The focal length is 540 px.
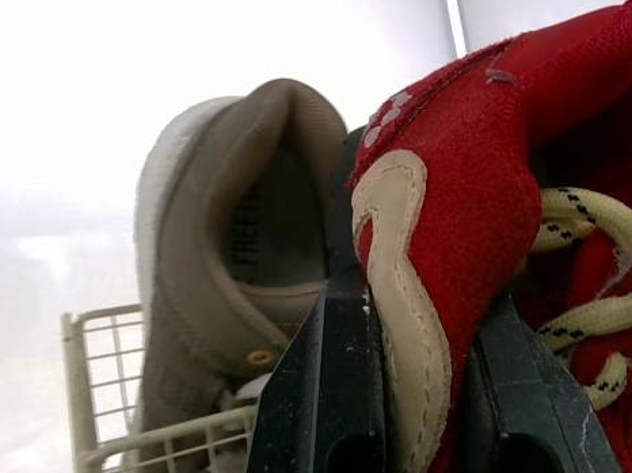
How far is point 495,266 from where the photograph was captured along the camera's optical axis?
0.225 ft

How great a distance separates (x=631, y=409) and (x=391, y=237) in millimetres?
49

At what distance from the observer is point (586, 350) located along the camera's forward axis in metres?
0.078

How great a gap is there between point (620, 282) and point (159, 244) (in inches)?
5.20

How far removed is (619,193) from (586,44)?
0.095ft

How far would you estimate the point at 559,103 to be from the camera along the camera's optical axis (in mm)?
77

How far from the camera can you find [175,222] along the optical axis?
6.67 inches

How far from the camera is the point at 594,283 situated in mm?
82

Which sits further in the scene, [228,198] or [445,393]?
[228,198]

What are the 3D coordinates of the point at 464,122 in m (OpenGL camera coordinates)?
(0.021, 0.017, -0.076)

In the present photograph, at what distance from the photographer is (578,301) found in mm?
82

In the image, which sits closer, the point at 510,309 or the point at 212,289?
the point at 510,309

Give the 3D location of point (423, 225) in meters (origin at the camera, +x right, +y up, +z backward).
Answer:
(0.014, 0.002, -0.071)

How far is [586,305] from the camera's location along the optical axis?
0.079 meters

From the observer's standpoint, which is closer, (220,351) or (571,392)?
(571,392)

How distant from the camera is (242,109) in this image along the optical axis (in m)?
0.176

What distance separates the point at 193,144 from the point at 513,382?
13.7 centimetres

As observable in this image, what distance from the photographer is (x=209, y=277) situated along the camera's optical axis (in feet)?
0.551

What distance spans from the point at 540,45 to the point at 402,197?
1.43 inches

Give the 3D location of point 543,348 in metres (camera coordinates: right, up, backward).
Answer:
(0.029, -0.014, -0.065)
